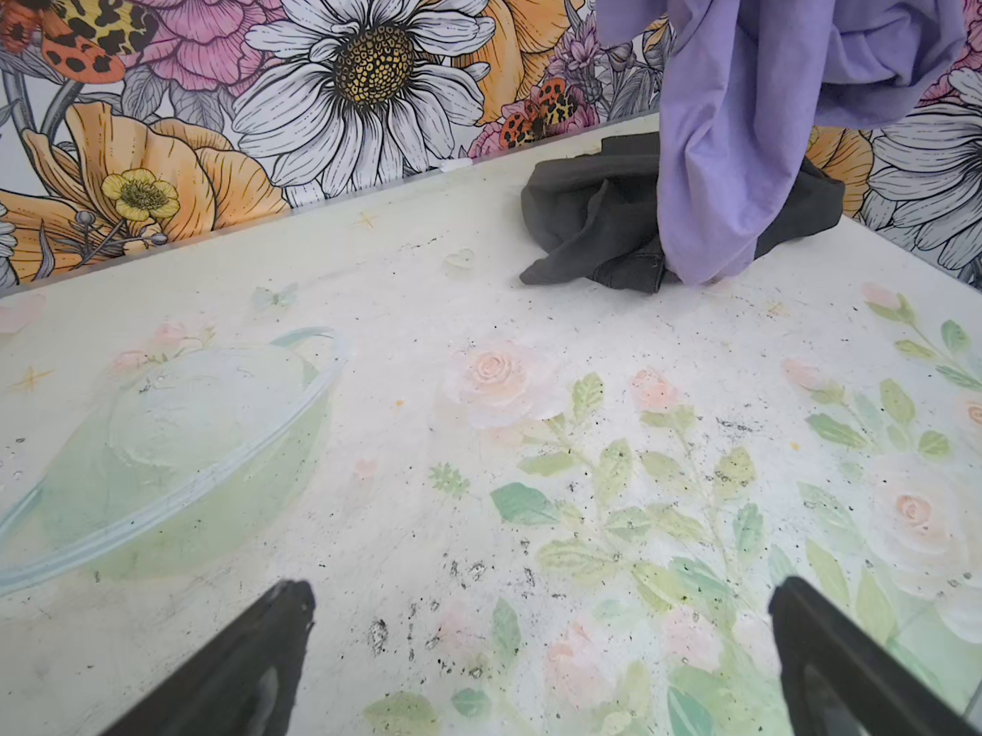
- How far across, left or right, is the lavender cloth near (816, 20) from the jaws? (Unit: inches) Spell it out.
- eight inches to the right
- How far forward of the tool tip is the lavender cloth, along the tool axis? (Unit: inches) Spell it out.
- thirteen inches
